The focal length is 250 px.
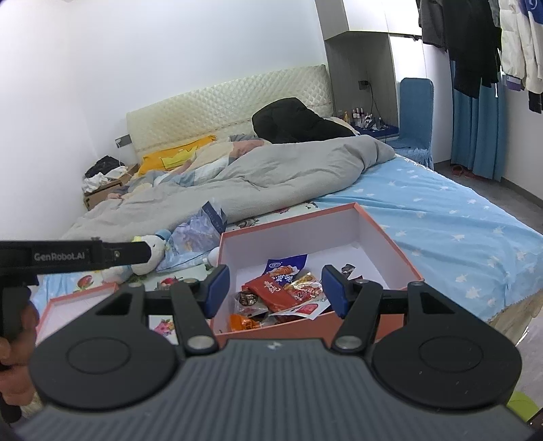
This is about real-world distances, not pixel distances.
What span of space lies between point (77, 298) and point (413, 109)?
2251mm

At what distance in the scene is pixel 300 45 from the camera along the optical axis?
6.324 feet

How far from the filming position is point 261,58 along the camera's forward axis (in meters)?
1.94

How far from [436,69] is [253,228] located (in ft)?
7.48

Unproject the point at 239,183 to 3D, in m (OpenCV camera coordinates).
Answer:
(-0.149, -0.107, 1.038)

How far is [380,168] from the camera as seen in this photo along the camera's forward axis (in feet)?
3.40

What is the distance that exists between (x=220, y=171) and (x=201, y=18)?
1.62 metres

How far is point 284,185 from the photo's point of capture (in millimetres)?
912

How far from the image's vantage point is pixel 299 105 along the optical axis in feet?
4.40

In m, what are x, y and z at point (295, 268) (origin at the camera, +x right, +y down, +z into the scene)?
(0.046, 0.136, 0.566)

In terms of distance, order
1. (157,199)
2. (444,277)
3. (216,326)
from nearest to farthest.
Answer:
(216,326), (444,277), (157,199)

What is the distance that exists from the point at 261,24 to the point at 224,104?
0.83 meters

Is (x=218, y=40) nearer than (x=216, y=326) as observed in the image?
No

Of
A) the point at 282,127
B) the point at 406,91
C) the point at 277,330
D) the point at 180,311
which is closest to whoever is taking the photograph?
the point at 180,311

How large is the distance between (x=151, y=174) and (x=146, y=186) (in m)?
0.15

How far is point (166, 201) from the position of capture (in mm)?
997

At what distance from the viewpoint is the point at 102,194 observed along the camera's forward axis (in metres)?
1.70

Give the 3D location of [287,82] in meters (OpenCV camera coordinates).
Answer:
(0.100, -1.089, 1.981)

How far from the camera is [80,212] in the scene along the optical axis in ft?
5.28

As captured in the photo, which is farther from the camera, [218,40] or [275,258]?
[218,40]

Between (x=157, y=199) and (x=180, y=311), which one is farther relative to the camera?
(x=157, y=199)

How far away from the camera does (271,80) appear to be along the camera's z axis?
195.8cm

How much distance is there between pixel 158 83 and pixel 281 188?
5.849 feet
